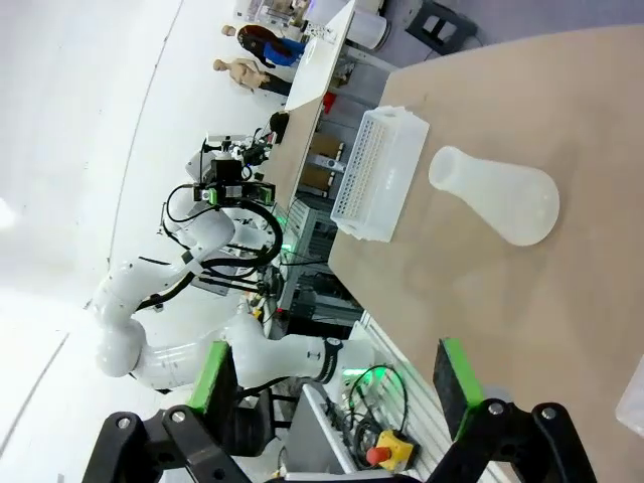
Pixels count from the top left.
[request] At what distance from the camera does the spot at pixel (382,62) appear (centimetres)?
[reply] 169.4 cm.
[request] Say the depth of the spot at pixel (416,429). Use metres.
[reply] 0.729 m.
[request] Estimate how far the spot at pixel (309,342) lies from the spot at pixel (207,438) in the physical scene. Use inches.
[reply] 33.6 in.
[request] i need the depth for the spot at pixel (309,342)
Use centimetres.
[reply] 91.4 cm.
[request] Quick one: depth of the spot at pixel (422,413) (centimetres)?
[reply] 73.1 cm.
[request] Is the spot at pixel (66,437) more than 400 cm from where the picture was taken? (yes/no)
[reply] No.
